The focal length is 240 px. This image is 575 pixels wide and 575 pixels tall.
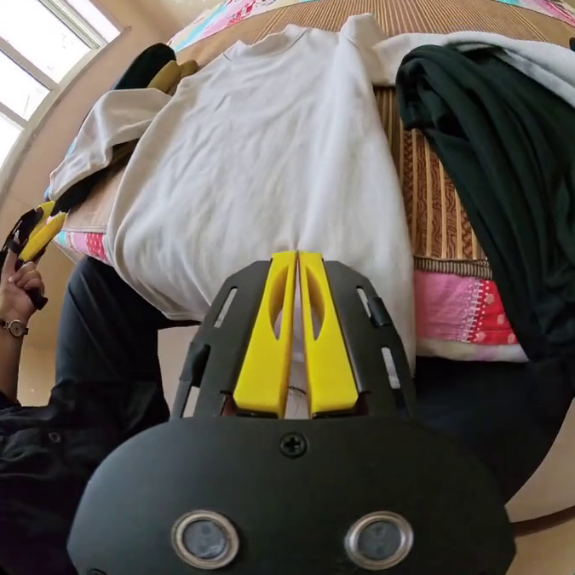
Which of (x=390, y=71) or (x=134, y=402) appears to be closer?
(x=390, y=71)

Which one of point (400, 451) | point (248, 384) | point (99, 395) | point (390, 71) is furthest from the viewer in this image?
point (99, 395)

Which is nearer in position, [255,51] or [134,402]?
[255,51]

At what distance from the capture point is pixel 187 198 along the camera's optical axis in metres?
0.244

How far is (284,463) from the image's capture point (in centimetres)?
4.5

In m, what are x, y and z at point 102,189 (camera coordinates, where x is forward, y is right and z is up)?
(0.464, -0.466, 0.230)

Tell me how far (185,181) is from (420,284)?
0.275 m

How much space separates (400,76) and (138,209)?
0.353 meters

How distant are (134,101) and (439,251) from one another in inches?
25.62

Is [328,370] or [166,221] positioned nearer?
[328,370]

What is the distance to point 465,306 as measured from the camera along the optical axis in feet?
0.529

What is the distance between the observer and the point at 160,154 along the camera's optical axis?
298 millimetres

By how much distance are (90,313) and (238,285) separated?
48.1 cm

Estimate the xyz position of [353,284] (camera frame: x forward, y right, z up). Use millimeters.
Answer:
(98, 28, 1)

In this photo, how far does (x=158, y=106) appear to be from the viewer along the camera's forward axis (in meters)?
0.409

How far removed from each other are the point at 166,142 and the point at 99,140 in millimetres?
294

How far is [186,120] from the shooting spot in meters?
0.299

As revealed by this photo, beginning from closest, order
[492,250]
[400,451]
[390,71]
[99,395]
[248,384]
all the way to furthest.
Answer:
[400,451]
[248,384]
[492,250]
[390,71]
[99,395]

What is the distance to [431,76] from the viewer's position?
0.424 feet

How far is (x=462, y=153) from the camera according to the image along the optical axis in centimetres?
14.5

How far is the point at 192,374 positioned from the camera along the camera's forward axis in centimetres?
6.9

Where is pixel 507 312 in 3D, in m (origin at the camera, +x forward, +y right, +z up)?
(0.143, 0.175, -0.025)
